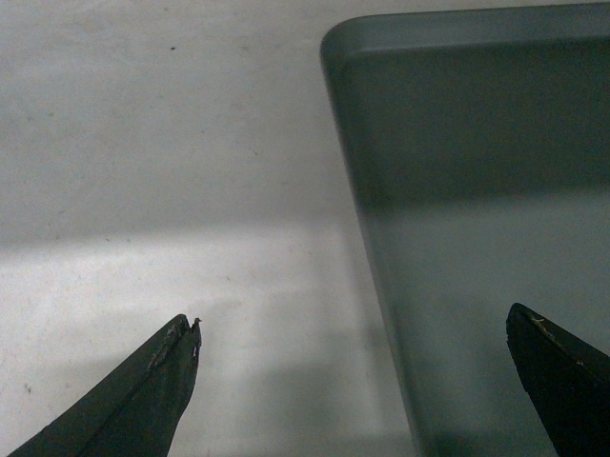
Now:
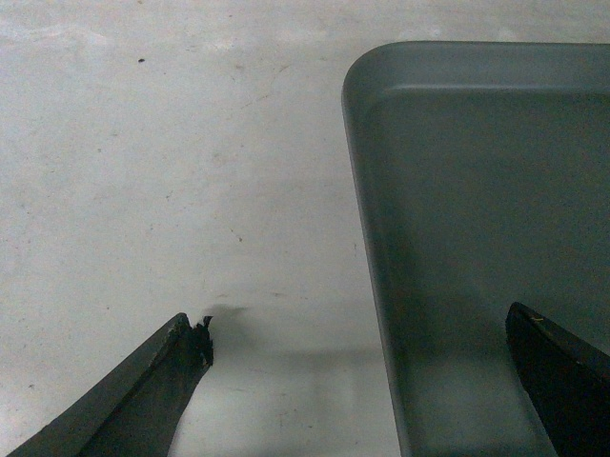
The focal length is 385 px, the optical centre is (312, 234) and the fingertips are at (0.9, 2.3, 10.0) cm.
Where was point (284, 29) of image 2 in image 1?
[276, 19]
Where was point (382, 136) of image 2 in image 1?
[355, 90]
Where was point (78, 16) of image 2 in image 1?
[123, 22]
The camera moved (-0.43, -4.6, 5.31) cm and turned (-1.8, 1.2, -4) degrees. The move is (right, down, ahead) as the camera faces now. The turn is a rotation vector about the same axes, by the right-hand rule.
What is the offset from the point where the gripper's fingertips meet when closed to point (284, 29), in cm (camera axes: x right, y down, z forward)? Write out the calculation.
In image 1: (276, 19)
Lens distortion: small
Without the rotation = (276, 19) rotated by (1.8, -1.2, 4) degrees = (283, 0)
Shift in y = 0 − 29 = -29 px
Pixels from centre = 0 − 234 = -234 px
Depth = (focal length × move down − pixels from centre × move ahead) ÷ shift = (385 × (-4.6) − (-234) × 5.31) ÷ (-29) = (-1771 − (-1242.54)) ÷ (-29) = -528.46 ÷ (-29) = 18.2 cm
Right of the camera ≈ -1.3 cm
Down from the camera ≈ -9.8 cm
Offset = (right, down, depth) − fingertips = (-1.3, -9.8, 18.2) − (0.9, 2.3, 10.0) = (-2.2, -12.1, 8.2) cm
Between the fingers? no
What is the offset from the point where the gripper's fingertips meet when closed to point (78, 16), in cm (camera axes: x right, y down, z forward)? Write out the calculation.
In image 1: (123, 22)
Lens distortion: small
Without the rotation = (123, 22) rotated by (1.8, -1.2, 4) degrees = (125, -10)
Shift in x = 125 − 78 = 47 px
Pixels from centre = 125 − 312 = -187 px
Depth = (focal length × move right − pixels from centre × move ahead) ÷ shift = (385 × (-0.43) − (-187) × 5.31) ÷ 47 = (-165.55 − (-992.97)) ÷ 47 = 827.42 ÷ 47 = 17.6 cm
Right of the camera = (x − centre x) × depth ÷ focal length = (78 − 312) × 17.6 ÷ 385 = -10.7 cm
Down from the camera = (y − centre y) × depth ÷ focal length = (16 − 234) × 17.6 ÷ 385 = -10.0 cm
Offset = (right, down, depth) − fingertips = (-10.7, -10.0, 17.6) − (0.9, 2.3, 10.0) = (-11.6, -12.3, 7.6) cm
Between the fingers? no
